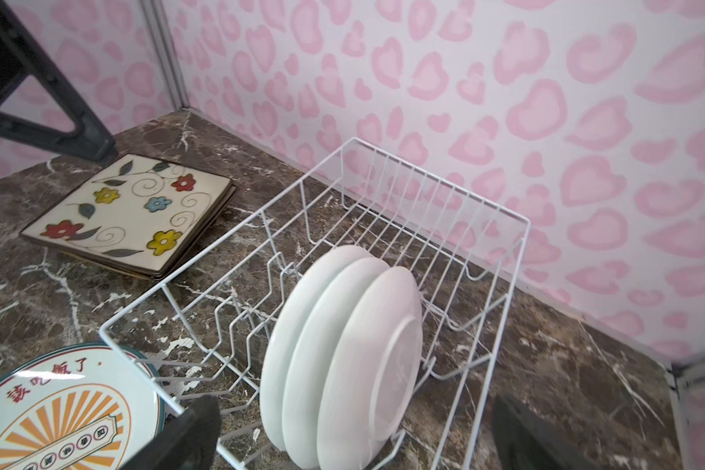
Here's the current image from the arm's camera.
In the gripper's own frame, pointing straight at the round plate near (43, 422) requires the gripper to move down.
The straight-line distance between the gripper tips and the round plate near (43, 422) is 39.2 centimeters.
